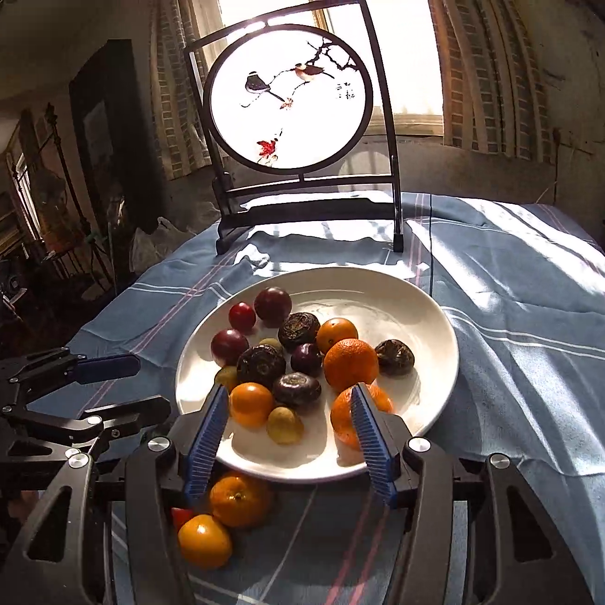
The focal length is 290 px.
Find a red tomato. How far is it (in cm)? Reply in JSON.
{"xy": [241, 313], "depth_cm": 30.1}
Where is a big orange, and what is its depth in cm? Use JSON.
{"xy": [349, 362], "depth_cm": 21.2}
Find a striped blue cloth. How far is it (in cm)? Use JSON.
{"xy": [515, 261], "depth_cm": 34.4}
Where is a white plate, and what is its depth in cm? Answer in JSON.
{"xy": [386, 307], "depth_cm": 29.8}
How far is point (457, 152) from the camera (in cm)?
81.3
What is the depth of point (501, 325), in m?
0.256
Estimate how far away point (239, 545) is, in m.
0.148
